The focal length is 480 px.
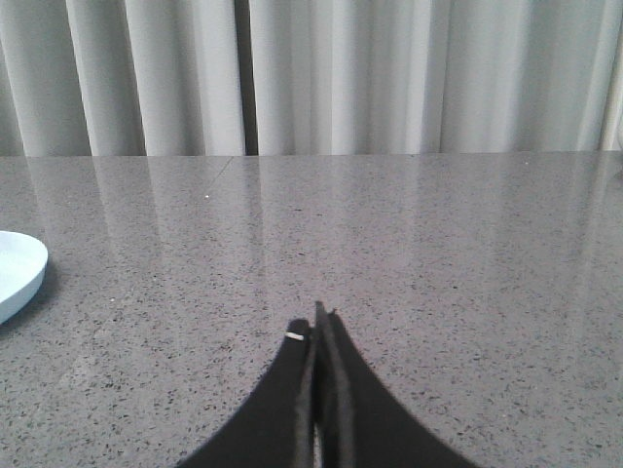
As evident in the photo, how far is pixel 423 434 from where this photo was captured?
68 millimetres

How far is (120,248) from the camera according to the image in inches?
16.66

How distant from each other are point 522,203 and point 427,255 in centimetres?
18.4

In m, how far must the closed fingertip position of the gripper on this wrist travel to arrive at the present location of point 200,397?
0.154

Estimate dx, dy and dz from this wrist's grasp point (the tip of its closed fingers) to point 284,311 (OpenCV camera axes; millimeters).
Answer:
(-19, 27, 205)

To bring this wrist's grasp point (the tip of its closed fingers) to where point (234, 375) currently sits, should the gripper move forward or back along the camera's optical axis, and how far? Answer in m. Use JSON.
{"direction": "forward", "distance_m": 0.146}

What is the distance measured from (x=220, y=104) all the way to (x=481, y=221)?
434mm

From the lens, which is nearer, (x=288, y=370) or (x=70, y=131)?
(x=288, y=370)

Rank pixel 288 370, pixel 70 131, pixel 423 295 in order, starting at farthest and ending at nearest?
pixel 70 131
pixel 423 295
pixel 288 370

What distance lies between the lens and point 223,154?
29.71 inches

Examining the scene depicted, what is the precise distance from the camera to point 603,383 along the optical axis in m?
0.251

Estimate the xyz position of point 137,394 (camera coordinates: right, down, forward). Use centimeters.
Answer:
(-8.8, 8.9, 25.0)

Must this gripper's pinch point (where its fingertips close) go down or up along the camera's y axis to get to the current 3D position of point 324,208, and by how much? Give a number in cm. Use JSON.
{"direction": "up", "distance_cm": 4.7}

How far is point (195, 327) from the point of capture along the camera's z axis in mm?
306

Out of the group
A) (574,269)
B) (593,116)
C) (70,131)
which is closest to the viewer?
(574,269)

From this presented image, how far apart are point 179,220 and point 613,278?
37.9 cm

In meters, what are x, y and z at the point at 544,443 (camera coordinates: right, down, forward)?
(0.106, 0.098, 0.216)

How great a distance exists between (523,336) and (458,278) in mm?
77

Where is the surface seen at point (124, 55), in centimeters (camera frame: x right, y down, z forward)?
(-27.5, -25.0, 72.1)

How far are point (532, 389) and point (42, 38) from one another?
763 millimetres

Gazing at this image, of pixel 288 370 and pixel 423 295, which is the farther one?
pixel 423 295

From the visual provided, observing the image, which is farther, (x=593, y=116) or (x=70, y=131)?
(x=70, y=131)

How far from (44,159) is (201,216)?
15.52 inches

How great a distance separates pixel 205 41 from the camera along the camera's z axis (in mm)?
693

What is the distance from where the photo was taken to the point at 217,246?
1.383 ft

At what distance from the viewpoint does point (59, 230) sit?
465mm

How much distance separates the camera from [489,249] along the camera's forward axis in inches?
16.08
